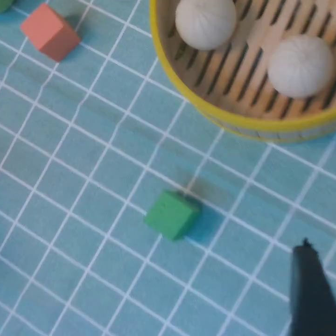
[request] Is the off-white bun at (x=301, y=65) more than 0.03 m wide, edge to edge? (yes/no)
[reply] Yes
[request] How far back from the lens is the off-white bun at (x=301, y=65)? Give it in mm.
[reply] 324 mm
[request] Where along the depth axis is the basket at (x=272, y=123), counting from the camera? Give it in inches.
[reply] 13 in
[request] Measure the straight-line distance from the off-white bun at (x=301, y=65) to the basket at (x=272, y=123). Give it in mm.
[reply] 49 mm
